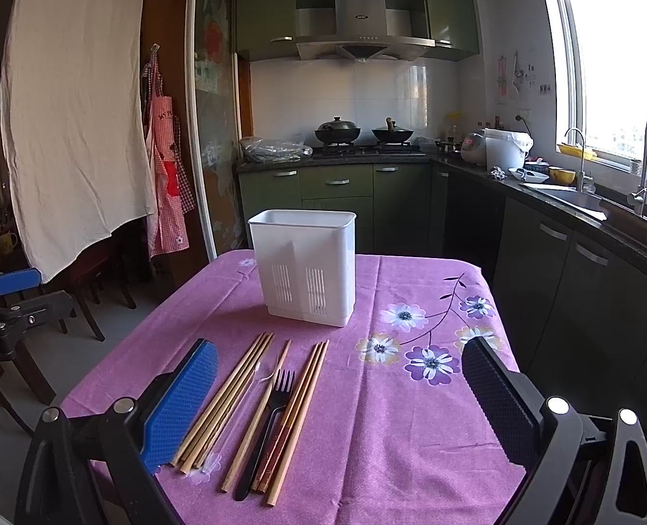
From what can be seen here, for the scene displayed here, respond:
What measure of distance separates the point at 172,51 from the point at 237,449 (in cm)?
160.1

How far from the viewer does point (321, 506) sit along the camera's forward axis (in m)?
0.20

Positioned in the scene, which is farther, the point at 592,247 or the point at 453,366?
the point at 592,247

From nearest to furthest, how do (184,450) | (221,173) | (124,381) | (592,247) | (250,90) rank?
(184,450) → (124,381) → (592,247) → (221,173) → (250,90)

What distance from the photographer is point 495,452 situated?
0.22 m

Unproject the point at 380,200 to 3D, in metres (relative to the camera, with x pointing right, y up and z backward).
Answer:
(0.376, 0.416, -1.940)

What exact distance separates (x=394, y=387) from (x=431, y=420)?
6.4 centimetres

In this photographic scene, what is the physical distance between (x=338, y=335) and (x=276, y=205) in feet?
5.42

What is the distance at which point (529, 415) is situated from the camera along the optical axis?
0.06 meters

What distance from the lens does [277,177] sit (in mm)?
1879

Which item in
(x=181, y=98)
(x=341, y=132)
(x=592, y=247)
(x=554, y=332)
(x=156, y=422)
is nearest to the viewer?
(x=156, y=422)

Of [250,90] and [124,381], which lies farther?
[250,90]

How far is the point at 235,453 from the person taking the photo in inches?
9.94

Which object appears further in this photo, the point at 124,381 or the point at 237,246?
the point at 237,246

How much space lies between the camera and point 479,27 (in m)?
1.46

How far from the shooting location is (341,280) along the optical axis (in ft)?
1.31

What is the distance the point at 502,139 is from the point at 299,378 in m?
1.40

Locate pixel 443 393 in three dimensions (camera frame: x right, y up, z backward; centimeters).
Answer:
(13.8, -15.3, -30.5)

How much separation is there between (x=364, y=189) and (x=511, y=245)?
1.10 m

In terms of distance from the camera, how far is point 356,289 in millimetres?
535

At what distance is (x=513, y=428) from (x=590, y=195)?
4.655 ft

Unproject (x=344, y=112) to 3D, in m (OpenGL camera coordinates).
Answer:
(0.157, 1.191, -2.168)

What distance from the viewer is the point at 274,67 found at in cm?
201.6
